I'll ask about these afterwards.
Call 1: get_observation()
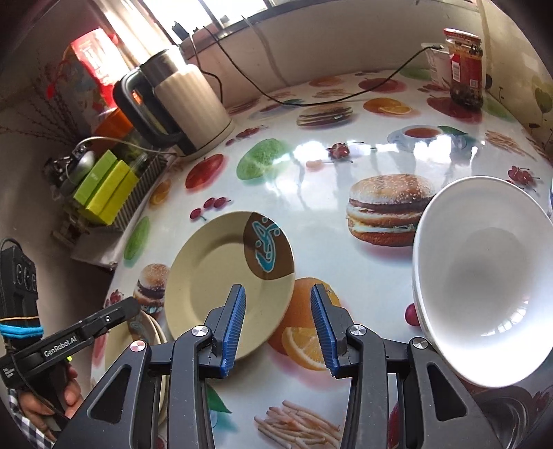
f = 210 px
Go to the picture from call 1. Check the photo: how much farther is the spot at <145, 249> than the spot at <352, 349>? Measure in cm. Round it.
23cm
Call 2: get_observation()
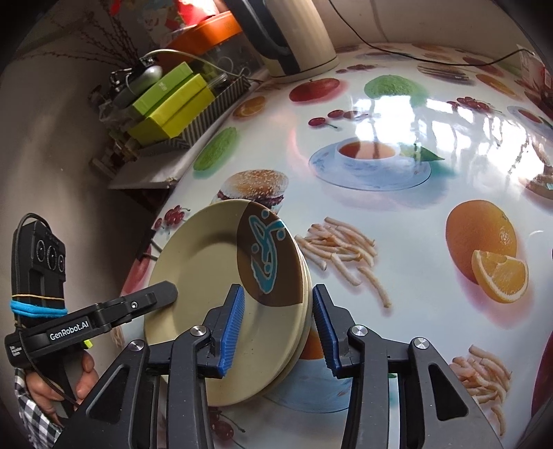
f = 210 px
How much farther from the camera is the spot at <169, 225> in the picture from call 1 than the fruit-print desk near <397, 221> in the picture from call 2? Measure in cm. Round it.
17cm
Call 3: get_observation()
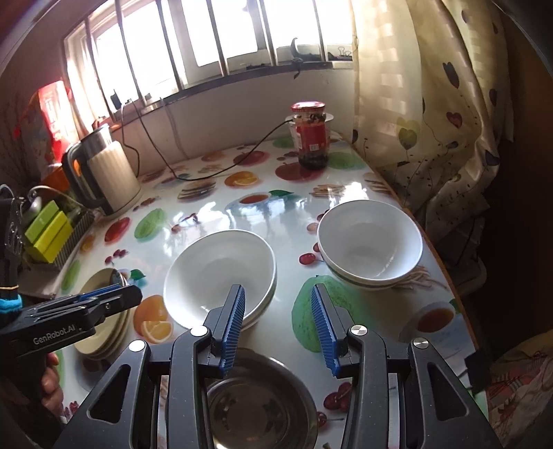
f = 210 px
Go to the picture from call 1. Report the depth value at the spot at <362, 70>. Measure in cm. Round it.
36cm
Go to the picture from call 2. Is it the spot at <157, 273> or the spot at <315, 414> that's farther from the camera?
the spot at <157, 273>
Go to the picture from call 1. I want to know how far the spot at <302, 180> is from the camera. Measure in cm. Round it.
23cm
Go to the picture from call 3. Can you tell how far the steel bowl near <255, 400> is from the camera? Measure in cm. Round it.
15cm
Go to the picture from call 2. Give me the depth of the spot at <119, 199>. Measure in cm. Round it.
78cm
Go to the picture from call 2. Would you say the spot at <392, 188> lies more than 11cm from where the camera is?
yes
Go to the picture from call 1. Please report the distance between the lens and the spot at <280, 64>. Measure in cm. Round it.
40cm
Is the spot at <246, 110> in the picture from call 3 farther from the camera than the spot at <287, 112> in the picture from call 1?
yes
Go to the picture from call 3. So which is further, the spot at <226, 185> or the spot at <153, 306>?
the spot at <226, 185>
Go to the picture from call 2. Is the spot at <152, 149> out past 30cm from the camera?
yes
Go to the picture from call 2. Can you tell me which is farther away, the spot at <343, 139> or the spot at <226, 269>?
the spot at <343, 139>
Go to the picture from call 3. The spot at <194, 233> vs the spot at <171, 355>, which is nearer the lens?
the spot at <171, 355>
